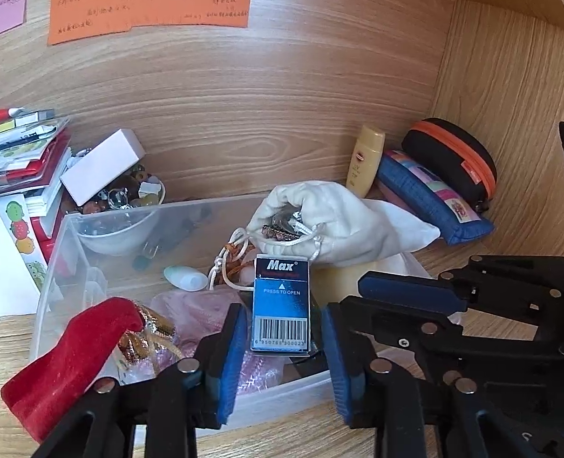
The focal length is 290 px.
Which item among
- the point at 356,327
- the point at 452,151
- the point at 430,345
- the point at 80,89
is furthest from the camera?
the point at 452,151

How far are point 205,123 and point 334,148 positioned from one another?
18.5 centimetres

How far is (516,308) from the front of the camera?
0.103m

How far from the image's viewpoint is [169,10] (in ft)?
0.659

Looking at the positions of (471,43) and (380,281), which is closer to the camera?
(380,281)

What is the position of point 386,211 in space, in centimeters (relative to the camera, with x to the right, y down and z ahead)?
(6.4, -1.1, 16.8)

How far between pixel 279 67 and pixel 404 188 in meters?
0.214

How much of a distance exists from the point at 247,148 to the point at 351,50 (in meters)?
0.185

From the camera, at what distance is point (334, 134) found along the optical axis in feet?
1.229

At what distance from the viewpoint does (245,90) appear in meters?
0.291

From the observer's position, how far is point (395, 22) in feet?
0.952

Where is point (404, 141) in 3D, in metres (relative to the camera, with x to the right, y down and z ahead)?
(0.184, -0.134, 0.390)

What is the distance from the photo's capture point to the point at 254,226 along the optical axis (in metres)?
0.188

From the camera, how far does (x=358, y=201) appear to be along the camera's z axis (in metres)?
0.160

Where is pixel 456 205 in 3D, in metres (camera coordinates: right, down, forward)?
(0.213, -0.030, 0.303)

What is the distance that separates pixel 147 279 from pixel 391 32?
0.418m

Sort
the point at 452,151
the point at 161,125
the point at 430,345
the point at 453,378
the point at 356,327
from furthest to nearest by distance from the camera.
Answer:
1. the point at 452,151
2. the point at 161,125
3. the point at 356,327
4. the point at 430,345
5. the point at 453,378

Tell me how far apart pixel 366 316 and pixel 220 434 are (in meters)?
0.124

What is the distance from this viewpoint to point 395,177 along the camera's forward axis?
356mm

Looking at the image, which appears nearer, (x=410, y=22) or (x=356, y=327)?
(x=356, y=327)

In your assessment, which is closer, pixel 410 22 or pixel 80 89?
pixel 80 89

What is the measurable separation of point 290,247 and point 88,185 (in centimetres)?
18.5

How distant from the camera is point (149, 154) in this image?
0.936 feet
